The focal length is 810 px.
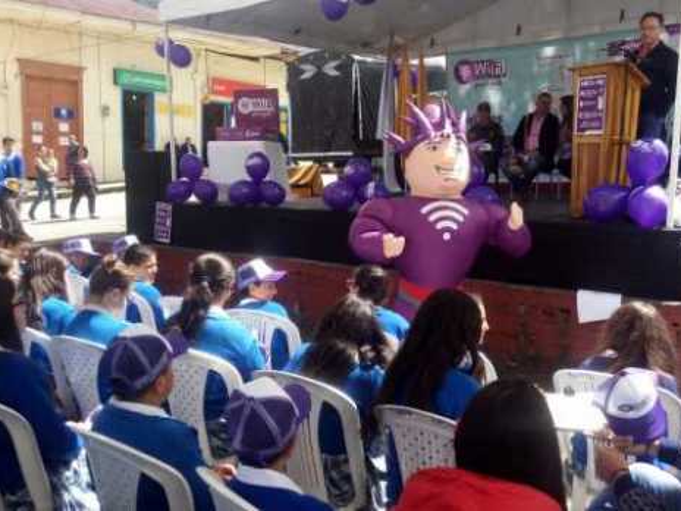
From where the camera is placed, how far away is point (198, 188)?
821cm

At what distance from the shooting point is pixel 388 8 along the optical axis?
9.05m

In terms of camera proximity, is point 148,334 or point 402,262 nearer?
point 148,334

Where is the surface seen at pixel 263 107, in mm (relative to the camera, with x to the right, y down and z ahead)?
(-972, -1863, 10287)

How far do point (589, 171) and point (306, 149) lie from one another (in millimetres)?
9763

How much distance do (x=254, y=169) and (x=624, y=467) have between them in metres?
6.05

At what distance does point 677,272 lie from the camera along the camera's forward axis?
16.4 ft

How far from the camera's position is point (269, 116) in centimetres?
1031

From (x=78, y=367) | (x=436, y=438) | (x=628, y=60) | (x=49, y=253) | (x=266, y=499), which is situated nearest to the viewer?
(x=266, y=499)

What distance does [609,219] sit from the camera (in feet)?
17.3

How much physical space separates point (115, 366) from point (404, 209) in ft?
9.43

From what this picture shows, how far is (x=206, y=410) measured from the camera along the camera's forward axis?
10.8 ft

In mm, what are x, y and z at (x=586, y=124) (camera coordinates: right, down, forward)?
(1728, -923, 5682)

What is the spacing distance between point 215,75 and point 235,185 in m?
15.3

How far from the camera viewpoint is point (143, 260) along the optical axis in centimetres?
484

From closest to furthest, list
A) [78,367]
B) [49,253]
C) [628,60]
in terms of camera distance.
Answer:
[78,367] < [49,253] < [628,60]

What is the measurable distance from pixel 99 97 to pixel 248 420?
18.9 metres

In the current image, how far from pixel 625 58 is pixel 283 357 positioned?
342 centimetres

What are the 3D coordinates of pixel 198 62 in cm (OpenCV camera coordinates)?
(-378, -516, 2181)

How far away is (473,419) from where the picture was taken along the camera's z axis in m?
1.75

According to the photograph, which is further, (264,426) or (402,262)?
(402,262)

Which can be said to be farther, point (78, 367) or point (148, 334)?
point (78, 367)

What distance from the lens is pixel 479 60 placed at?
10614mm
